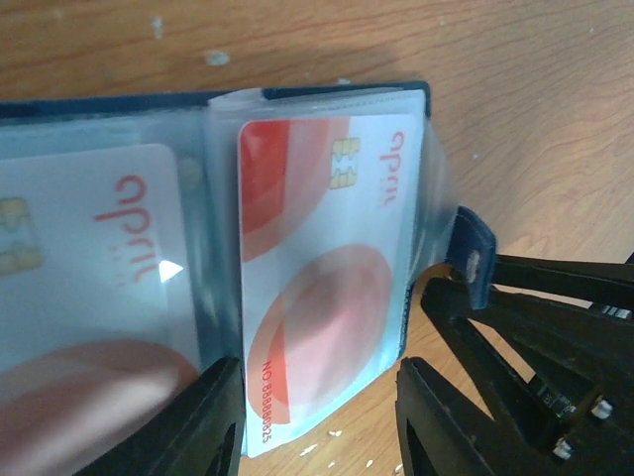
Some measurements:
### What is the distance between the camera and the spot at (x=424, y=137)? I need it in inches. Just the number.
4.3

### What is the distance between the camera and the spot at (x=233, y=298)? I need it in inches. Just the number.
3.4

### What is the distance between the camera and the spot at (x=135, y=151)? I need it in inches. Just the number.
2.6

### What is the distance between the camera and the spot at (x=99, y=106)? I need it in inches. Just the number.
2.6

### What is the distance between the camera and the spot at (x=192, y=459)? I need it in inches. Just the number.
2.6

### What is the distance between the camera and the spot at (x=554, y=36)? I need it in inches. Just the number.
6.3

